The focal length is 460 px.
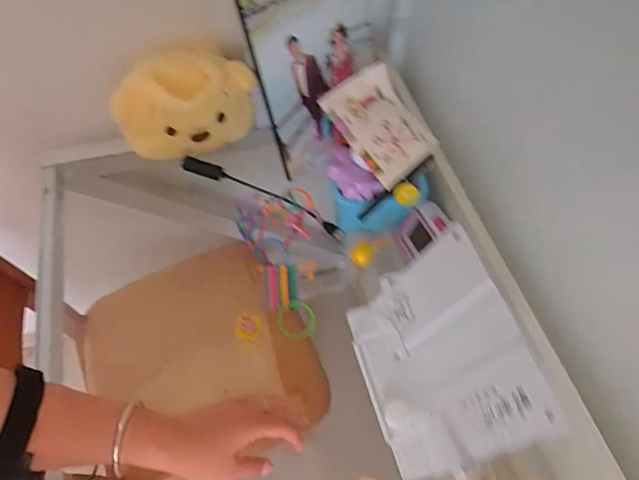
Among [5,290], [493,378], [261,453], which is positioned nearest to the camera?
[493,378]

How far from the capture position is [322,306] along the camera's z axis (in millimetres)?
1346

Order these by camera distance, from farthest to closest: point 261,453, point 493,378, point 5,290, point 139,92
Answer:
point 261,453 → point 5,290 → point 139,92 → point 493,378

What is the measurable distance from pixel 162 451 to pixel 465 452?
11.49 inches

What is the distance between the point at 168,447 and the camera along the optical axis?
1.326ft

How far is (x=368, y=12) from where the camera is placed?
0.622 metres

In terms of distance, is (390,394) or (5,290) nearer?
(390,394)

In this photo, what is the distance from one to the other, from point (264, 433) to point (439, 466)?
0.196m

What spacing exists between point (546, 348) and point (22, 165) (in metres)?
0.761

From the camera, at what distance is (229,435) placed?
0.426 m

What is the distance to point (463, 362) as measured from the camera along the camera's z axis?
18.39 inches

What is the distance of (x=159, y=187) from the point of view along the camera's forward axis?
0.846 m

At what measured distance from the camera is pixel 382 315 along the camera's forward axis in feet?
1.863

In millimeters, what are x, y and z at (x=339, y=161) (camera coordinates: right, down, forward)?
(26, -101, 593)

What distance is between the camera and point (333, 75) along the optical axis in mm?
650

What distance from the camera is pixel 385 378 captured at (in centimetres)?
54.6

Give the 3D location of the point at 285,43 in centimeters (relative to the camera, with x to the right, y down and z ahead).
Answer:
(-4.3, -25.1, 58.4)

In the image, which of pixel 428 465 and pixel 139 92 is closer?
pixel 428 465

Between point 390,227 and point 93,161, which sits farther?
point 93,161

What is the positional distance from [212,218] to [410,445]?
578mm

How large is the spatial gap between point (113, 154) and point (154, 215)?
0.523ft

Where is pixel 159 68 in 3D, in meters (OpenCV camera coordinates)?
(-0.199, -0.213, 0.570)

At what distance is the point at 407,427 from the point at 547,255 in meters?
0.619
